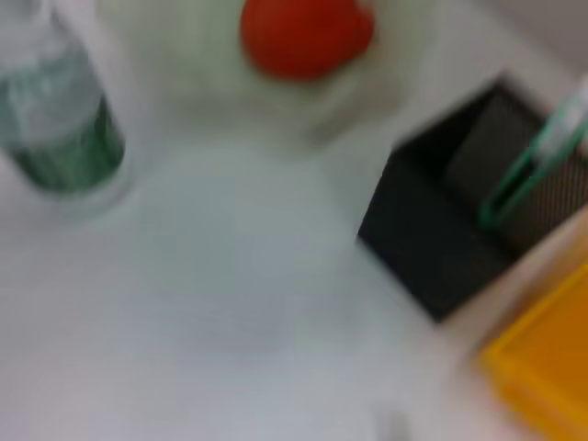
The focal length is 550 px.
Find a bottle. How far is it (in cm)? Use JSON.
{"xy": [60, 137], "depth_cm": 25.9}
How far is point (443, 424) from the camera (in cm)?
29.7
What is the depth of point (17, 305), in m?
0.308
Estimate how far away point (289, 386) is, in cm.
30.0
